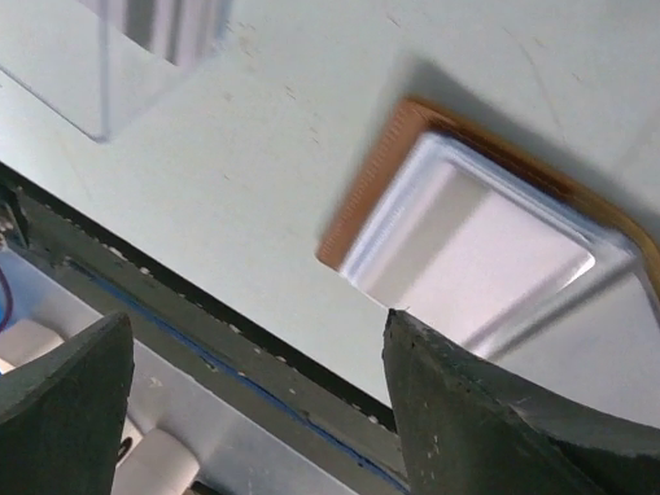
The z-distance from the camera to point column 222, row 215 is 283 millimetres.
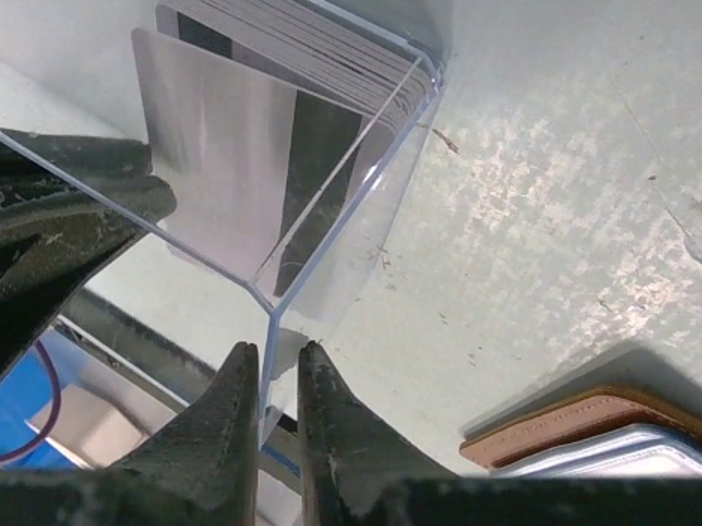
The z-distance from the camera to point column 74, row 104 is 213 millimetres.
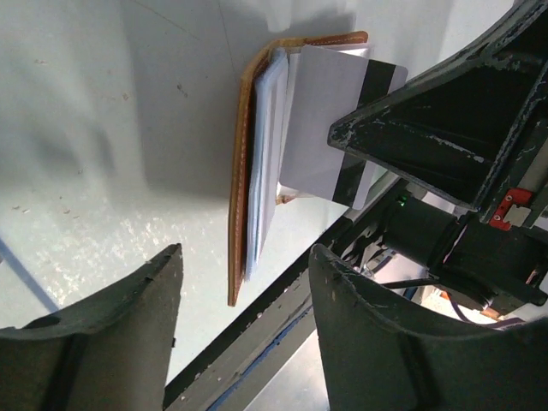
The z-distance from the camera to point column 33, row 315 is 147 millimetres.
